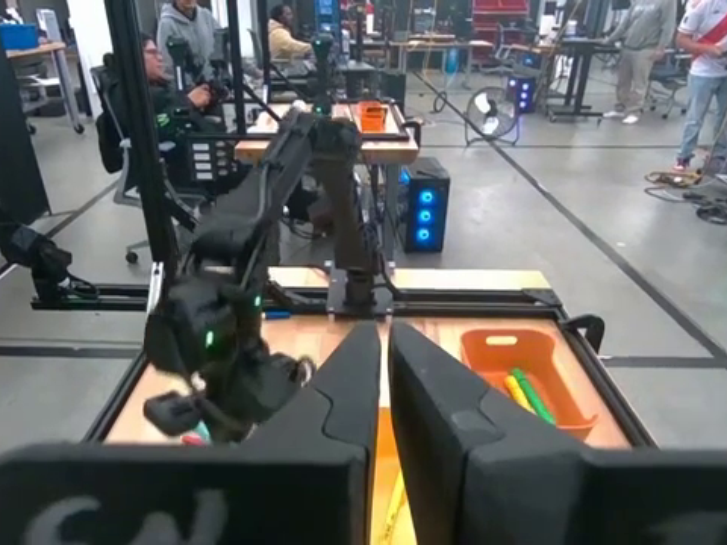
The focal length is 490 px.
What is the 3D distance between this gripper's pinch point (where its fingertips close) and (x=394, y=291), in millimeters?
821

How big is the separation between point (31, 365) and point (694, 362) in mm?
2725

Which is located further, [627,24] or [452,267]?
[627,24]

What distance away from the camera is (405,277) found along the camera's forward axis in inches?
40.18

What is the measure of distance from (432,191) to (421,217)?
6.00 inches

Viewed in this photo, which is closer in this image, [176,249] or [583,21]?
[176,249]

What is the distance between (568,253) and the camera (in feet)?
9.38

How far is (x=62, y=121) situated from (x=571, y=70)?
5.47 metres

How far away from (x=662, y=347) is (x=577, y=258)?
0.82m

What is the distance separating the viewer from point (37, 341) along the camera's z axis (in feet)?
6.96

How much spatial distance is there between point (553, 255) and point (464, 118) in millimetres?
2664

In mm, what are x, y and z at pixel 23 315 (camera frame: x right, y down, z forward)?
(-1661, 211, 2300)

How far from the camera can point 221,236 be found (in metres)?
0.46

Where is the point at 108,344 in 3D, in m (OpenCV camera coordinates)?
(-1.131, 0.318, 2.114)

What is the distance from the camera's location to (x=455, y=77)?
528.0 cm

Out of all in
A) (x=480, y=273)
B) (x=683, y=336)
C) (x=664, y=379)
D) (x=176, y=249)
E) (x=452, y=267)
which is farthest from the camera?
(x=452, y=267)

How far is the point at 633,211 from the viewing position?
11.423 feet

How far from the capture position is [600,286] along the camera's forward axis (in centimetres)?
254.0

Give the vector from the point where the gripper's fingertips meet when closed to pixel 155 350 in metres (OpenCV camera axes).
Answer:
(-0.191, 0.051, 0.321)

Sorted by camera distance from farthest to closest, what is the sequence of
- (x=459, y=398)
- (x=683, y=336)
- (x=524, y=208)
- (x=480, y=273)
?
(x=524, y=208) → (x=683, y=336) → (x=480, y=273) → (x=459, y=398)

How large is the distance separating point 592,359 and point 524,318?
0.438ft

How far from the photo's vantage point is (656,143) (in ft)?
16.19

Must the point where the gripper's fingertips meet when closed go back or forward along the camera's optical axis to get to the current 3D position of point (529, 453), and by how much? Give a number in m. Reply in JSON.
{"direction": "back", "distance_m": 0.053}

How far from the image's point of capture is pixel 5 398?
5.902 feet

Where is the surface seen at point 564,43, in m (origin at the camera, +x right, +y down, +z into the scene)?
(1.945, -2.232, 4.877)

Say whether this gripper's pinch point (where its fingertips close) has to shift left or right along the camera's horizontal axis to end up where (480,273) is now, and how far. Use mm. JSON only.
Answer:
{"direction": "right", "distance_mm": 236}
